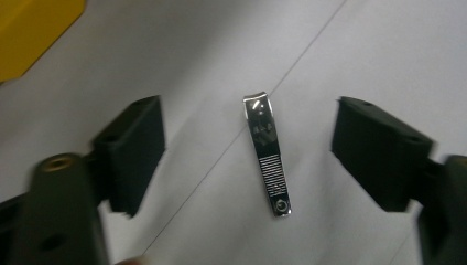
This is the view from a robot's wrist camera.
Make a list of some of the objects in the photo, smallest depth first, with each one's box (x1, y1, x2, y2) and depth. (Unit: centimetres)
- silver nail clipper: [243, 92, 292, 216], 10.8 cm
- yellow plastic object: [0, 0, 85, 82], 11.1 cm

